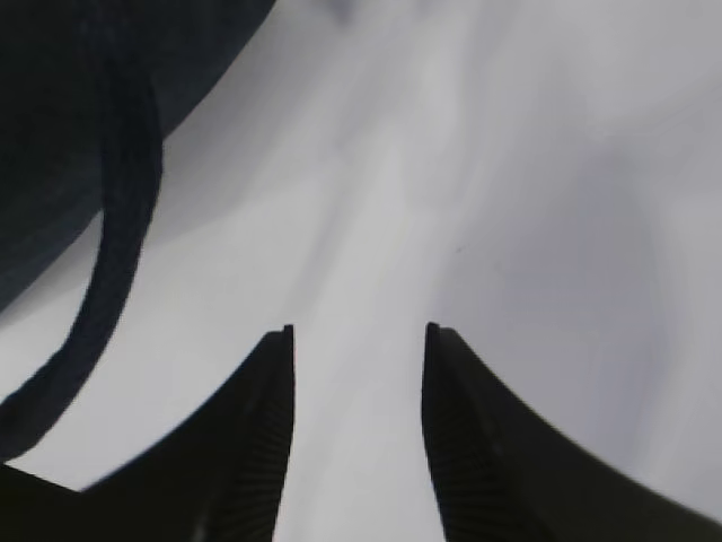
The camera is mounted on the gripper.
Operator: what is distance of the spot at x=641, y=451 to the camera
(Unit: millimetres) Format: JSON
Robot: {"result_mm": 330}
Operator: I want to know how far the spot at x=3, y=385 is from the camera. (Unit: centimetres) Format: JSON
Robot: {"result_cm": 28.3}
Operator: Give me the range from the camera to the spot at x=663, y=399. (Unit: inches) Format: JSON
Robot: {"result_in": 12.9}
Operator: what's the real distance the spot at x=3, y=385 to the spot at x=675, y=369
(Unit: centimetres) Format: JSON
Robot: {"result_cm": 36.7}
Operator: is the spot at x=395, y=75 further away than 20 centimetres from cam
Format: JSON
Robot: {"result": true}
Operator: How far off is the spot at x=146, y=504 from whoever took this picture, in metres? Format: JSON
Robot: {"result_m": 0.062}
